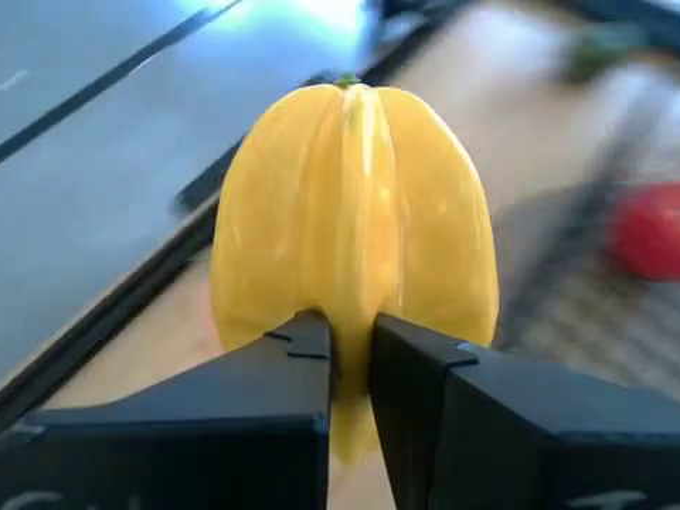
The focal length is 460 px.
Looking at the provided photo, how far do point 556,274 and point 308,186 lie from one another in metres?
0.338

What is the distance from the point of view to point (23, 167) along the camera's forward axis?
1.425m

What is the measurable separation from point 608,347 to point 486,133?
23.1cm

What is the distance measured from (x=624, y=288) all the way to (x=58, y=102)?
70.99 inches

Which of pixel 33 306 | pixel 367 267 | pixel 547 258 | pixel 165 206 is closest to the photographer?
pixel 367 267

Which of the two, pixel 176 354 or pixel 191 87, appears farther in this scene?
pixel 191 87

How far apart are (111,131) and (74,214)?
0.355 metres

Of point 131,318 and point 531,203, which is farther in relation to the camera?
point 531,203

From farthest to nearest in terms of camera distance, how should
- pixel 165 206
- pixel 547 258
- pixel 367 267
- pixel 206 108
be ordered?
pixel 206 108 > pixel 165 206 > pixel 547 258 > pixel 367 267

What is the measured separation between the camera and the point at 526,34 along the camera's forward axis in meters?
0.557

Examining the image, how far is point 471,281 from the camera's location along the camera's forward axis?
0.115m

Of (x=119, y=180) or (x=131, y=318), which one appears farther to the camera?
(x=119, y=180)

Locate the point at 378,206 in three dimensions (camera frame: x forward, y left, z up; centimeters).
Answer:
(10.6, -0.9, 1.1)

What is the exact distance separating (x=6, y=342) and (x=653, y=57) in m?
1.449

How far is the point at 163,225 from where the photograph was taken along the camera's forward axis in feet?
4.437

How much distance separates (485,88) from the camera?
1.661ft

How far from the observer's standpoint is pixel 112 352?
1.096ft

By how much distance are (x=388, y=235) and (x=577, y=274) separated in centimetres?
33.8

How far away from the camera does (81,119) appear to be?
155.0 cm

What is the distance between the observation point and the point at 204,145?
1529mm

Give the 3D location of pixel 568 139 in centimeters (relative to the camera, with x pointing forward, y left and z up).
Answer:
(47.1, -22.8, 11.6)

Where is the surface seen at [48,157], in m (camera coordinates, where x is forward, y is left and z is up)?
(1.453, 0.962, 0.321)

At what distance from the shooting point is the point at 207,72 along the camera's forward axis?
5.607 ft
